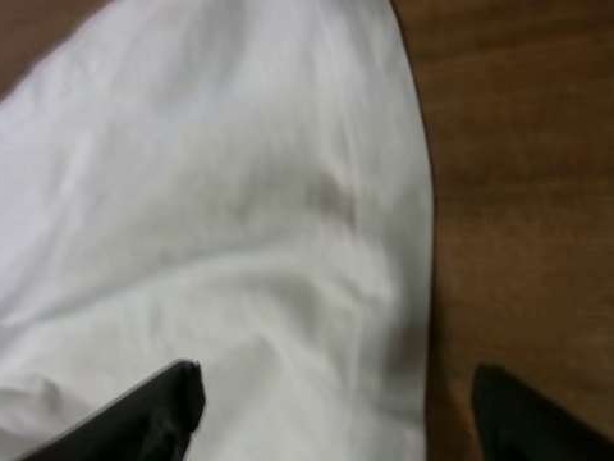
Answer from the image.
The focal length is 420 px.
Input: Which is closer to where the photo was taken from, the spot at <211, 18> or the spot at <26, 63>? Answer in a sentence.
Output: Of the two, the spot at <211, 18> and the spot at <26, 63>, the one nearest the camera is the spot at <211, 18>.
Input: For this image, determine the depth of the spot at <67, 92>. Answer in a sentence.
Output: From where the picture was taken, the spot at <67, 92> is about 212 mm away.
Input: Estimate how far the spot at <24, 286> lies from the spot at <379, 122> in the physical scene. Answer in a sentence.
Output: The segment joining the spot at <379, 122> and the spot at <24, 286> has a length of 214 mm.
Input: Which one is deeper in the image, the spot at <409, 313> or the spot at <24, 286>? Answer in a sentence.
Output: Checking the spot at <24, 286> against the spot at <409, 313>, the farther from the camera turns out to be the spot at <24, 286>.
Input: How far into the scene is the spot at <406, 129>, counting from the camera? Answer in a sentence.
Output: The spot at <406, 129> lies at roughly 133 mm from the camera.
Input: camera to the spot at <379, 122> distance pls
Answer in a sentence.
Output: The spot at <379, 122> sits 137 mm from the camera.
